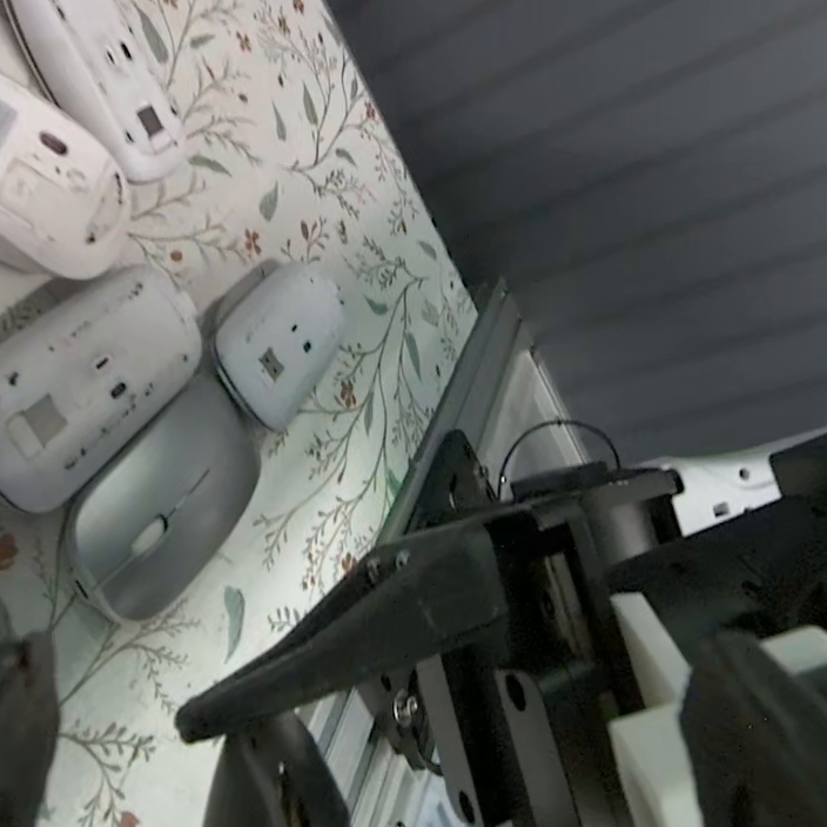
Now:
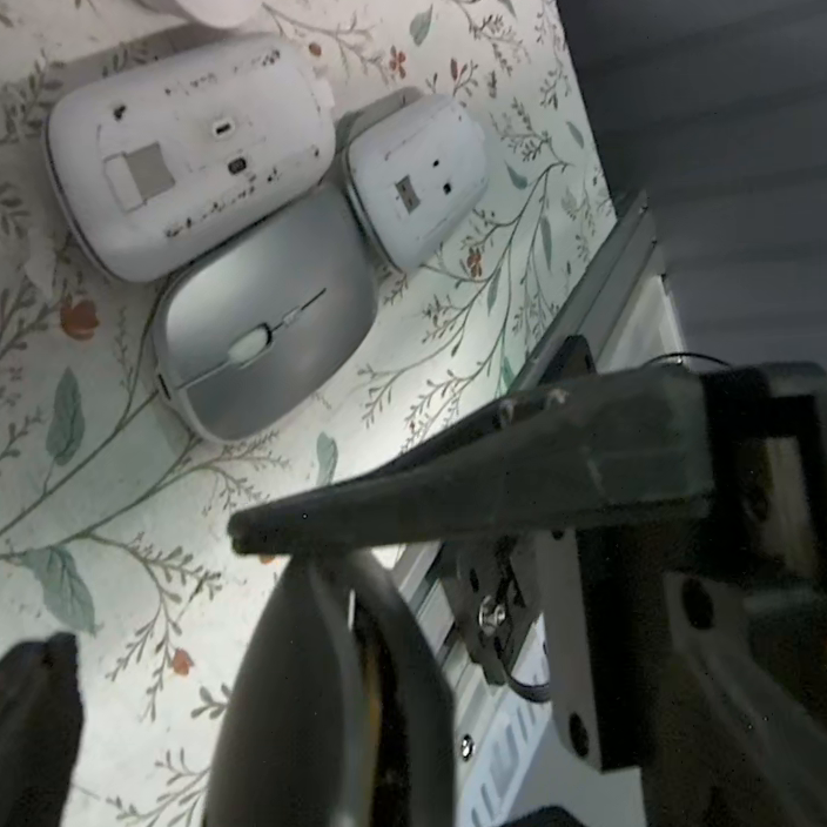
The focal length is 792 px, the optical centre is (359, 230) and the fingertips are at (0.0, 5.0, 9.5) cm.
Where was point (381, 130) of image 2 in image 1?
[241, 314]
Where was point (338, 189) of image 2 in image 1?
[211, 375]
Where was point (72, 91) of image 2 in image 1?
out of view
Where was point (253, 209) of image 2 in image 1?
[136, 421]
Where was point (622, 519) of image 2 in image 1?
[455, 645]
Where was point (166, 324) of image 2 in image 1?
[75, 537]
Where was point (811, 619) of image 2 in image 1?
[586, 685]
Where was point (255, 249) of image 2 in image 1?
[143, 453]
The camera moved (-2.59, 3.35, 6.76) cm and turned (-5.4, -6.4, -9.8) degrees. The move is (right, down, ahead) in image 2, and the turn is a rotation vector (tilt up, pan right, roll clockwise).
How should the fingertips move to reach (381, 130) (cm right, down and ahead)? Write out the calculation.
Match in image 1: (241, 314)
Lens distortion: small, but non-square pixels can throw off triangulation
Depth by eye ≈ 32.7 cm
Right of the camera ≈ 0.9 cm
Down from the camera ≈ -3.8 cm
From the fingertips = (right, down, depth) - fingertips = (0.9, -3.8, 32.7) - (0.0, 5.0, 9.5) = (0.9, -8.8, 23.2) cm
Between the fingers? no
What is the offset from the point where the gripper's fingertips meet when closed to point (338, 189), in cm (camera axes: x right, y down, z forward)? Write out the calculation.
Match in image 1: (211, 375)
Lens distortion: small, but non-square pixels can throw off triangulation
Depth by eye ≈ 30.7 cm
Right of the camera = (x - centre x) · depth / focal length = (338 - 359) · 30.7 / 792 = -0.8 cm
Down from the camera = (y - centre y) · depth / focal length = (189 - 230) · 30.7 / 792 = -1.6 cm
From the fingertips = (right, down, depth) - fingertips = (-0.8, -1.6, 30.7) - (0.0, 5.0, 9.5) = (-0.8, -6.6, 21.2) cm
Between the fingers? no
